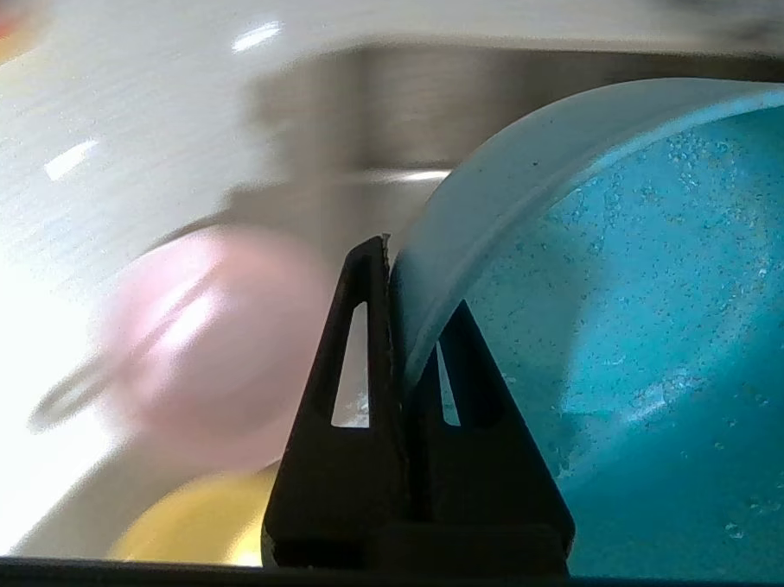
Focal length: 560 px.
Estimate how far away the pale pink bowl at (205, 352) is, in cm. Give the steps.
Actual size ~ 13.3 cm
Edge pixels: (173, 452), (246, 228)
Size in pixels = sqrt((246 - 173)**2 + (452 - 228)**2) = 236 px
Depth = focal length * actual size / size in pixels = 560 * 13.3 / 236 = 31.6 cm
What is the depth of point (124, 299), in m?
0.320
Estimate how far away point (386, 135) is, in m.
0.359
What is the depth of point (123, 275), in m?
0.325
